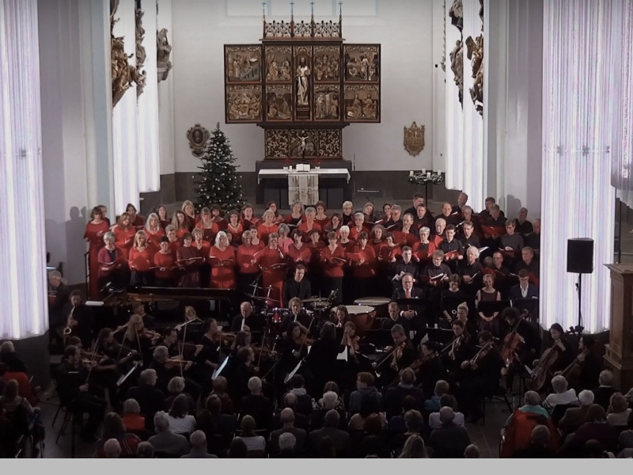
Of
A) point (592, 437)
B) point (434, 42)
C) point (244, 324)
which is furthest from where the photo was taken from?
point (434, 42)

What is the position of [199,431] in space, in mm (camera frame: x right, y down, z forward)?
(-1036, 1724, 9410)

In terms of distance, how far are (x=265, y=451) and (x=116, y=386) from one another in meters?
2.73

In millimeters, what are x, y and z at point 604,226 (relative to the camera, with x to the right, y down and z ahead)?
(3644, -135, 13377)

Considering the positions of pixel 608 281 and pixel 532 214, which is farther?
pixel 532 214

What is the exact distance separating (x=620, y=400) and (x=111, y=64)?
12.6 m

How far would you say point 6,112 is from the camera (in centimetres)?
1247

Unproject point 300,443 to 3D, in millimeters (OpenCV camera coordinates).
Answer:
(-149, 1898, 9758)

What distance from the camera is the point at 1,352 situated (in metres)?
11.4

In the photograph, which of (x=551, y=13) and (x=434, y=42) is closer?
(x=551, y=13)

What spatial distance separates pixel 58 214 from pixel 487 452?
354 inches

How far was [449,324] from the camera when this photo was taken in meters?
13.3

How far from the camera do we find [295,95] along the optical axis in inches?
1089

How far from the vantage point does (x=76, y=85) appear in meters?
17.7

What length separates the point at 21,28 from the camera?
41.5 feet

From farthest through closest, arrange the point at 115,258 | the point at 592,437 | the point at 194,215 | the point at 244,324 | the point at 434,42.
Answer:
1. the point at 434,42
2. the point at 194,215
3. the point at 115,258
4. the point at 244,324
5. the point at 592,437

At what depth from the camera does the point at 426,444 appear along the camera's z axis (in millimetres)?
10113

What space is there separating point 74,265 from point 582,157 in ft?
28.5

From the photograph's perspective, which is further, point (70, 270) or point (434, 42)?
point (434, 42)

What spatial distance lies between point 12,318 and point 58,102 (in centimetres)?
531

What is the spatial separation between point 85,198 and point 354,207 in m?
10.5

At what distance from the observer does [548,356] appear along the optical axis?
12.2m

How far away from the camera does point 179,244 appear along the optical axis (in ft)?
53.0
